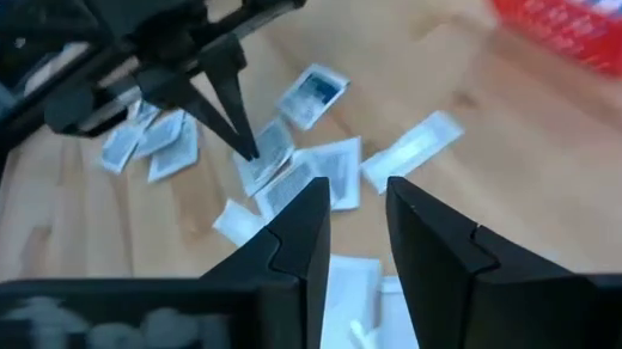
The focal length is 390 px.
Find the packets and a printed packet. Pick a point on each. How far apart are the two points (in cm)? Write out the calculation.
Packets: at (343, 175), depth ≈ 24.7 cm
Printed packet: at (269, 171), depth ≈ 27.8 cm
Gap in the image plane ≈ 5.2 cm
Depth gap = 27.8 - 24.7 = 3.1 cm
Straight-line distance = √(gap in the image plane² + depth gap²) = √(5.2² + 3.1²) = 6.1 cm
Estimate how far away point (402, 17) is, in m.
0.31
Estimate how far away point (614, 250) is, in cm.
16.4
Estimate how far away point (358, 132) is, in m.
0.26
